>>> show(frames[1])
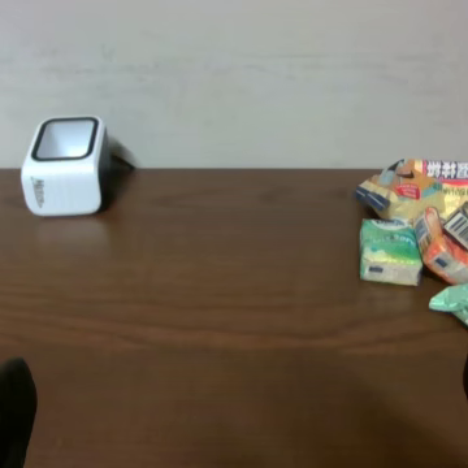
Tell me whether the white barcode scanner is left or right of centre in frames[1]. left
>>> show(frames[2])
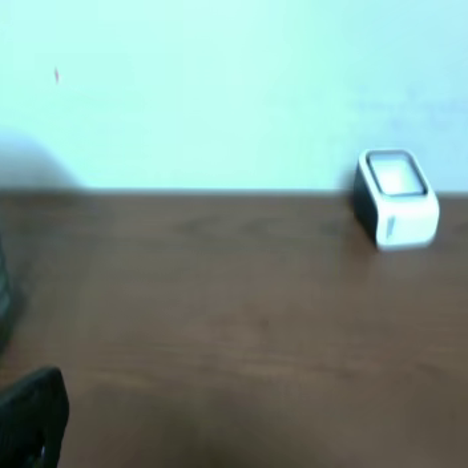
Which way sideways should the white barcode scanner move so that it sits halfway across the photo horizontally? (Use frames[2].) left
